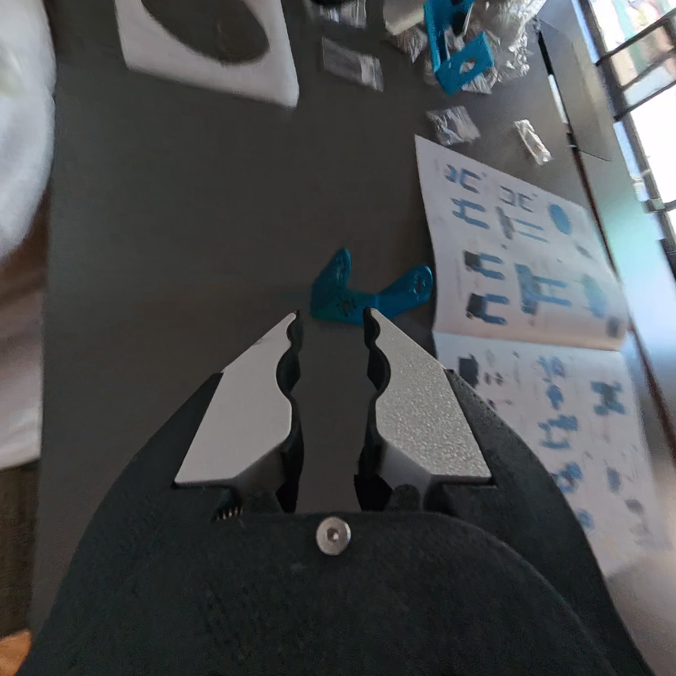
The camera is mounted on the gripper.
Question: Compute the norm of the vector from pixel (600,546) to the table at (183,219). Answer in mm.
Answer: 440 mm.

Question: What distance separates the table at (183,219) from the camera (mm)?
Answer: 182 mm.

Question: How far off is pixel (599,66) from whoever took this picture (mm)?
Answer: 1895 mm.

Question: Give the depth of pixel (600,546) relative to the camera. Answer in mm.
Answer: 261 mm.

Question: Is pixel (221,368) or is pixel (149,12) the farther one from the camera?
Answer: Pixel (149,12).

